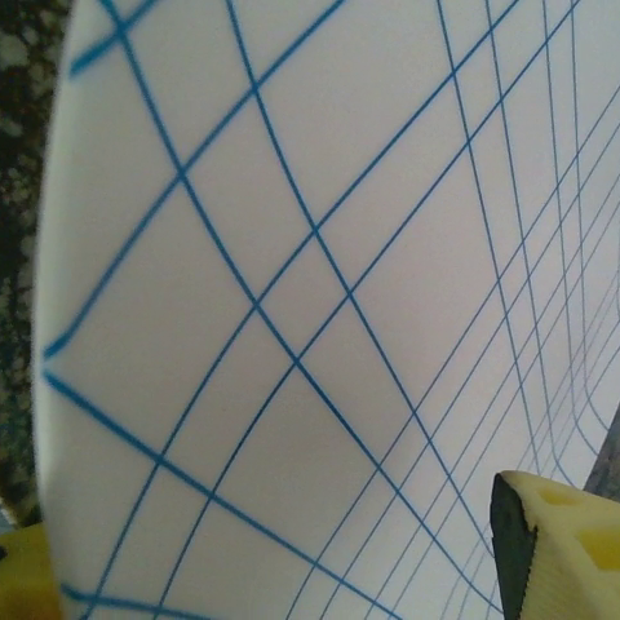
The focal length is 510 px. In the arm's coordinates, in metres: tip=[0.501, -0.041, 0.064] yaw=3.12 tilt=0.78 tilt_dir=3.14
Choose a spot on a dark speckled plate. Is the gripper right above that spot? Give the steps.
Dark speckled plate: at (5, 44)
Spot straight below the gripper: (302, 454)
Error right in the picture ≈ -0.031 m
Error up in the picture ≈ 0.075 m
Picture right, in the arm's axes = (cos(yaw), sin(yaw)) = (cos(3.12), sin(3.12)) = (-1.000, 0.022)
Picture up, in the arm's axes = (-sin(yaw), cos(yaw)) = (-0.022, -1.000)
Move = error right × picture right + error up × picture up = -0.031 × (-1.000, 0.022) + 0.075 × (-0.022, -1.000) = (0.029, -0.076) m
Target = tip + move = (0.501, -0.041) + (0.029, -0.076) = (0.530, -0.117) m
Distance to move = √(0.029² + (-0.076)²) = 0.081 m
Lined up (within 0.02 m)? 0.081 ≥ 0.02, so no
